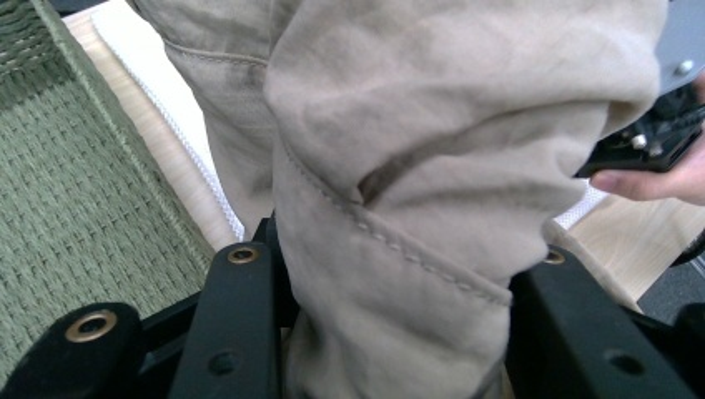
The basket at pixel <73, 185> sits 0.33 m from the camera.
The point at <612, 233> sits 0.40 m from the camera.
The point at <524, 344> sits 0.07 m from the camera.
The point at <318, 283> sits 0.07 m from the camera.
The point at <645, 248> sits 0.40 m from the camera.
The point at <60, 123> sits 0.34 m from the camera.
